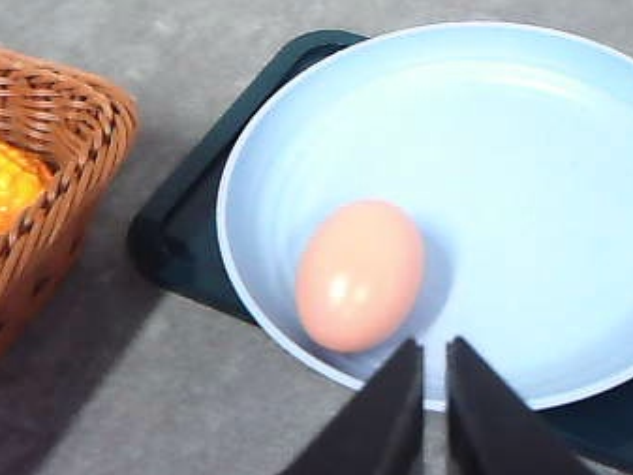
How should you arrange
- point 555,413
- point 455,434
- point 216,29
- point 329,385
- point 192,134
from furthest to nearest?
point 216,29 > point 192,134 > point 329,385 > point 555,413 > point 455,434

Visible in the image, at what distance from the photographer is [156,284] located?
0.355 metres

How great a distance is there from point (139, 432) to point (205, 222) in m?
0.092

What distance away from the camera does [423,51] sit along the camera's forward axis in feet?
1.266

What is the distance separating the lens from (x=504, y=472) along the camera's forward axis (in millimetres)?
85

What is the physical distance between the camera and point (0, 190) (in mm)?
337

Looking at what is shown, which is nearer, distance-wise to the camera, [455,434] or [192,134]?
[455,434]

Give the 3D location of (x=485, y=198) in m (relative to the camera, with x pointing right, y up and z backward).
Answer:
(0.070, 0.016, -0.349)

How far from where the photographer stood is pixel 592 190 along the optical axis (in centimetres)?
34.1

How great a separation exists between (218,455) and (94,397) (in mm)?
54

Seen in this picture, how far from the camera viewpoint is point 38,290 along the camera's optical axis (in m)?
0.340

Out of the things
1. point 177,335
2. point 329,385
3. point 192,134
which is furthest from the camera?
point 192,134

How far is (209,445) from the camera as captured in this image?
1.014 ft

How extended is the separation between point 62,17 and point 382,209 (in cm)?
26.5

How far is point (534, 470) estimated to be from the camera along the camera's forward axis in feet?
0.278

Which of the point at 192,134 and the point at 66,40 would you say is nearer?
the point at 192,134

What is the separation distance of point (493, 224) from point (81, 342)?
0.165 metres

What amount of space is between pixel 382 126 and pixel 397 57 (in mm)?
35

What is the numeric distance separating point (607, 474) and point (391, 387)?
0.669 ft

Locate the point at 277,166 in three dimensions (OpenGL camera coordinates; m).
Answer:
(-0.017, 0.030, -0.361)

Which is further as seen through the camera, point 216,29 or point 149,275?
point 216,29

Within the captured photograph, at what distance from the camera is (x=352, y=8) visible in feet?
1.497

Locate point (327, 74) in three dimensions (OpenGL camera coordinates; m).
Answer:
(0.005, 0.073, -0.379)
